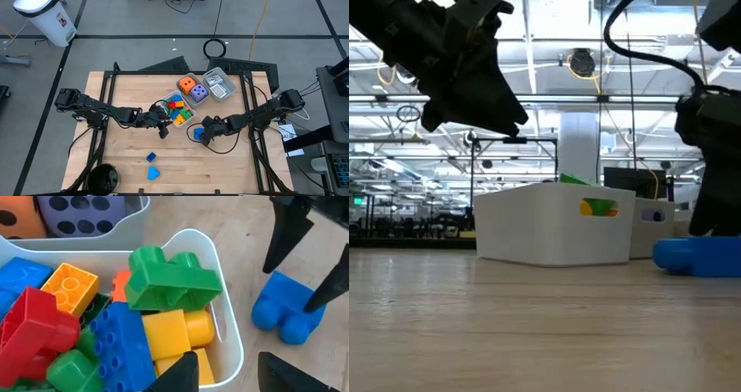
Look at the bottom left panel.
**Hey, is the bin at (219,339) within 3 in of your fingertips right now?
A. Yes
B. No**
B.

